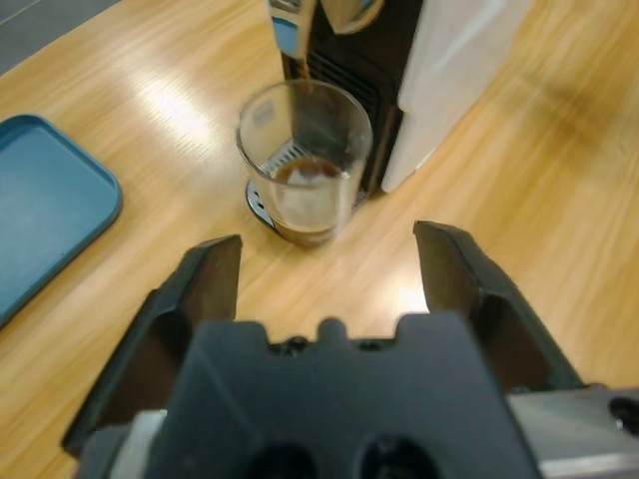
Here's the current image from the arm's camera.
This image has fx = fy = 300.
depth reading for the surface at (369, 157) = 21.2 cm.
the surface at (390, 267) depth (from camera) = 24.7 cm.
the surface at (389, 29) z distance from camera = 13.2 cm.
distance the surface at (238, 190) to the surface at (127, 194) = 9.7 cm.
